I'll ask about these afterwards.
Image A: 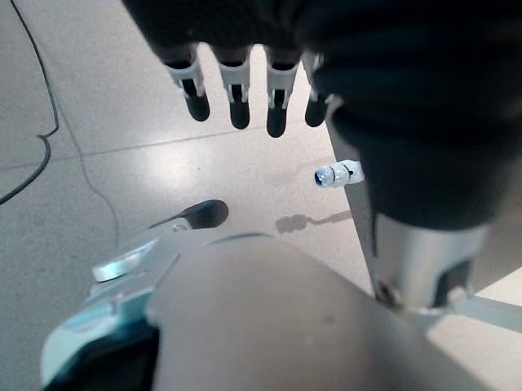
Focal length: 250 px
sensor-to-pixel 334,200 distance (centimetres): 71.7
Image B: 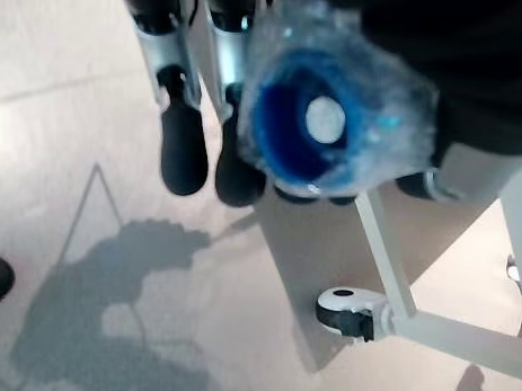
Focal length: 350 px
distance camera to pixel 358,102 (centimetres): 7.4
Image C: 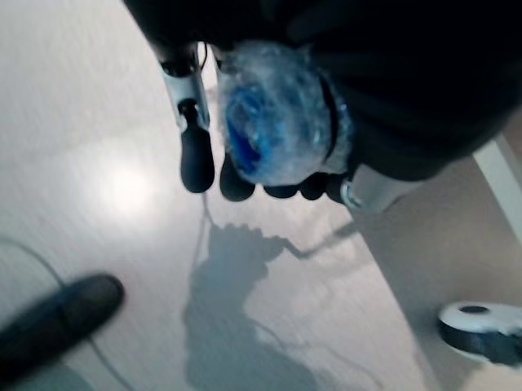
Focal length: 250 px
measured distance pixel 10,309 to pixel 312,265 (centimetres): 40.4
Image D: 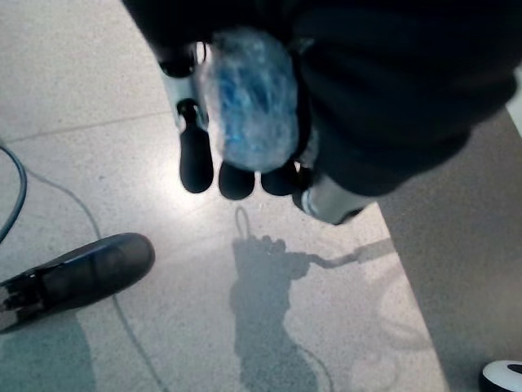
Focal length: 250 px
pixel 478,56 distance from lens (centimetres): 6.0
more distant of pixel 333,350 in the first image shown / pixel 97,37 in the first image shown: pixel 97,37 in the first image shown
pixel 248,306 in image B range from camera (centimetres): 64.2
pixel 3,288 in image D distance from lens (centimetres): 28.3
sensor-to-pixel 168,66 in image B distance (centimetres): 12.1
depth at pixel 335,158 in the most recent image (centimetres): 10.2
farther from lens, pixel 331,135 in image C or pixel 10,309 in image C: pixel 10,309 in image C
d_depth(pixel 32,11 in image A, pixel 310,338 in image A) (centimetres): 45.7
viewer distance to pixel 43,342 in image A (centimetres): 50.4
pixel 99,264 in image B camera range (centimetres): 53.4
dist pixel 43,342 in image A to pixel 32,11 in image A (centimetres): 73.8
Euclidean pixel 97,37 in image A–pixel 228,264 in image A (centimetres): 72.9
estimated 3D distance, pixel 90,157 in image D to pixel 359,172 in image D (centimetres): 41.9
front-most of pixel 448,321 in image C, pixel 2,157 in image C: pixel 2,157 in image C
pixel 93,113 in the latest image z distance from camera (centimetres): 40.0
